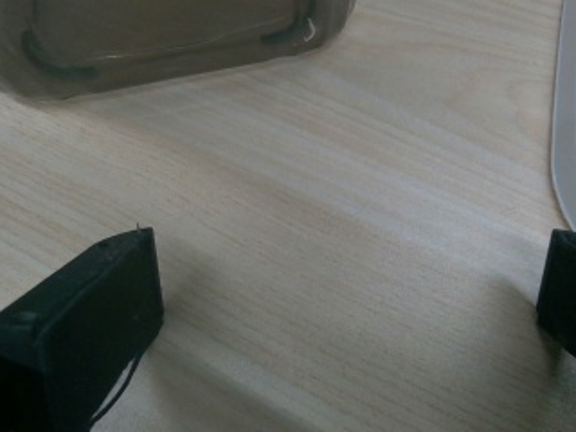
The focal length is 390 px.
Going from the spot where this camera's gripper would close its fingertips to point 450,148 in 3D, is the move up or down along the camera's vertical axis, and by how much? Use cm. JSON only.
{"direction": "up", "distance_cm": 2.7}

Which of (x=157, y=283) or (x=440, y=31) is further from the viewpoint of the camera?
(x=440, y=31)

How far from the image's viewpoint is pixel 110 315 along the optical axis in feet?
0.216

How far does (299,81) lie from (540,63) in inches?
3.31

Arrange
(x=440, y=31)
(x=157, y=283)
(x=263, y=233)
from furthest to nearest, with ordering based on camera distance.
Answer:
(x=440, y=31) → (x=263, y=233) → (x=157, y=283)

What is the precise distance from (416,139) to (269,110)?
4.7 centimetres

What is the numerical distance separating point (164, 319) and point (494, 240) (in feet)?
0.287

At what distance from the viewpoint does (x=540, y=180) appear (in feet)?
0.356

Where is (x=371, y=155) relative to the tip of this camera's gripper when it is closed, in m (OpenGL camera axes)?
(0.009, 0.025, -0.004)

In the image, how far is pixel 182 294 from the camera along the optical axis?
0.330 ft

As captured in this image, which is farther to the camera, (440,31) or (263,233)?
(440,31)

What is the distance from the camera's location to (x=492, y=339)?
0.090 m

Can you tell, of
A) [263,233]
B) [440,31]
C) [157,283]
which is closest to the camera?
[157,283]

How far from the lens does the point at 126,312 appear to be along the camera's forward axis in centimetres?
7.0

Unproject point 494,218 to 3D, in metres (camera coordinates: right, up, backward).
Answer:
(0.057, -0.001, -0.104)

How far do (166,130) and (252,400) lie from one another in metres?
0.083

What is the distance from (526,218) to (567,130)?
2.9 cm

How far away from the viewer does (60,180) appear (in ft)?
0.389

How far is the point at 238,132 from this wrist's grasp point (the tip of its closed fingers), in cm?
4.7

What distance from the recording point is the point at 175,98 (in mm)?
131

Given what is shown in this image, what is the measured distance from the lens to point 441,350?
0.090m

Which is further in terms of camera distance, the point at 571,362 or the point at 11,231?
the point at 11,231

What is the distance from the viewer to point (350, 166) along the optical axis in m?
0.115

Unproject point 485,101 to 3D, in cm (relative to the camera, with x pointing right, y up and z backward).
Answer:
(6.4, 3.7, -12.3)

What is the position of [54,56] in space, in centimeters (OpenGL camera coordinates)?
(-6.5, 4.5, -11.4)

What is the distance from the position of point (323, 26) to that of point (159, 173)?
7.3 centimetres

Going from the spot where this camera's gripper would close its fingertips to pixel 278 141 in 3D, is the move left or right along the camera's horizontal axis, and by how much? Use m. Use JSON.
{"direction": "left", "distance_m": 0.019}
